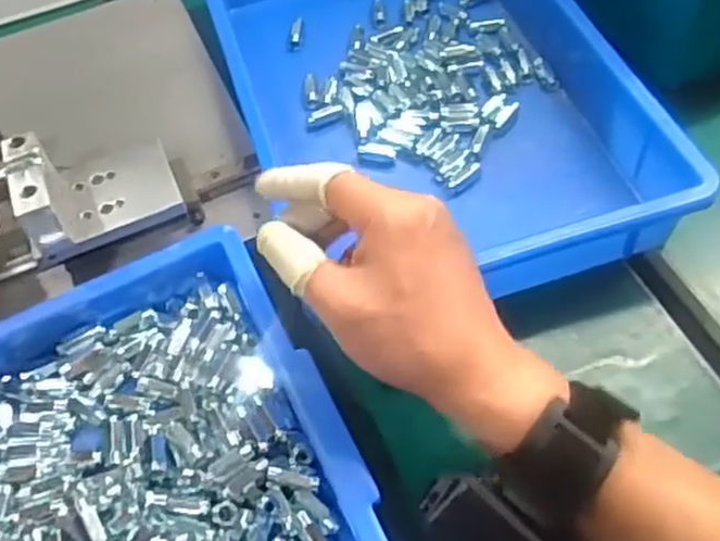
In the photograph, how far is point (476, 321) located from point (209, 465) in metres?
0.164

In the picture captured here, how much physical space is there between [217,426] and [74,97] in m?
0.290

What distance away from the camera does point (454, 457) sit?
1.435 feet

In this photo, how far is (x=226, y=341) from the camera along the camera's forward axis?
1.484 feet

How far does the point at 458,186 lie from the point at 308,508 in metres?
0.229

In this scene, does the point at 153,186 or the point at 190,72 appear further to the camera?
the point at 190,72

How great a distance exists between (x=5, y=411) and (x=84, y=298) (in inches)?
3.05

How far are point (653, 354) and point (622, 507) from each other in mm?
130

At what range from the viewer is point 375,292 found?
1.136 feet

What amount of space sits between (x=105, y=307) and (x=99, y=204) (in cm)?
6.2

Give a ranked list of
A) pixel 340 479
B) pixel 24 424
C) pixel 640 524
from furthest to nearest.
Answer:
pixel 24 424 > pixel 340 479 > pixel 640 524

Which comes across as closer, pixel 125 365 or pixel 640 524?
pixel 640 524

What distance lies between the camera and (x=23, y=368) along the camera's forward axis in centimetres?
46.8

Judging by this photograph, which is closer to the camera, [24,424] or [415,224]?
[415,224]

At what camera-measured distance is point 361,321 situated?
1.146 ft

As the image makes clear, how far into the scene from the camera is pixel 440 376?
345 mm

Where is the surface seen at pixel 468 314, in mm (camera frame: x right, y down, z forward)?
(49, 19, 357)

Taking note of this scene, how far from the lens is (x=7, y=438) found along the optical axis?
0.431 metres

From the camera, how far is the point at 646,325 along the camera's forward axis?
46.5cm

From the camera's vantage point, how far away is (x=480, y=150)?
20.97 inches

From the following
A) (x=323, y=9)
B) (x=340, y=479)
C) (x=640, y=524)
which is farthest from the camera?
(x=323, y=9)

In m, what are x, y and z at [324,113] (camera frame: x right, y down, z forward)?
(-0.027, -0.117, 0.561)

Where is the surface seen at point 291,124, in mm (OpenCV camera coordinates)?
(-51, -109, 560)
